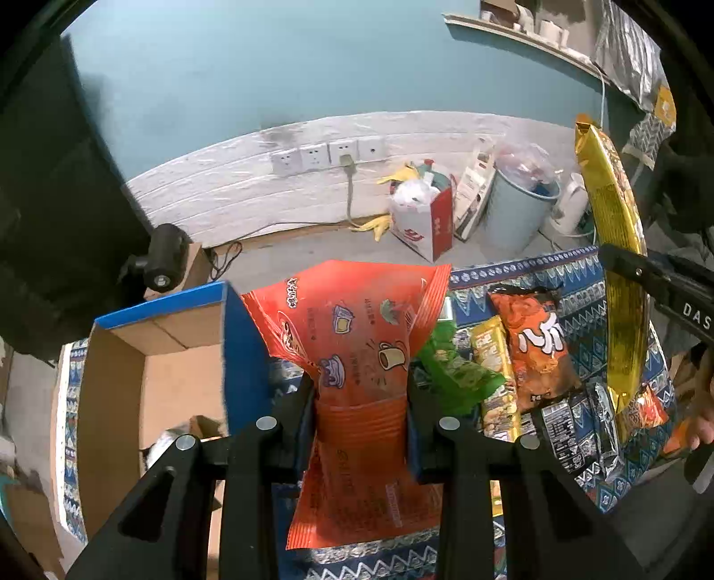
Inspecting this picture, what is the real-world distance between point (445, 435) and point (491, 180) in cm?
86.8

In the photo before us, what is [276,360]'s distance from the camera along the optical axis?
0.296 m

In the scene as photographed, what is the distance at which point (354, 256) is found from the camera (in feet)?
2.927

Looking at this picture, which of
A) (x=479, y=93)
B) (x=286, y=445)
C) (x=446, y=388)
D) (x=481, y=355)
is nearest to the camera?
(x=286, y=445)

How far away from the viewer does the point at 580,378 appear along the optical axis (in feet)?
0.907

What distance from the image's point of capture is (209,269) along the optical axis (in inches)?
35.19

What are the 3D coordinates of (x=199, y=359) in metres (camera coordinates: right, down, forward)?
(-0.207, 0.078, 0.315)

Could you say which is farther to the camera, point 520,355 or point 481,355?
point 481,355

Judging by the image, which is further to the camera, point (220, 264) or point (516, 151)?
point (220, 264)

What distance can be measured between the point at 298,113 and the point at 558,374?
0.784 metres

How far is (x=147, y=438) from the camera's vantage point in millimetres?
254

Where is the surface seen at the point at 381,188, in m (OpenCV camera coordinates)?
(0.087, -0.371, 0.850)

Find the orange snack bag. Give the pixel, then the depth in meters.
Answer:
(361, 357), 0.093 meters

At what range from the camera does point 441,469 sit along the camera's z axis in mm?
64

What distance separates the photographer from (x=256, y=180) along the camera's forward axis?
745 millimetres

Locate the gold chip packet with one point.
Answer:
[617,285]

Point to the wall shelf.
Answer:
[527,33]

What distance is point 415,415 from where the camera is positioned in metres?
0.083

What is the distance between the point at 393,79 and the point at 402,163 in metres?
0.282

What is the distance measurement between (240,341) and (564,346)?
0.324m
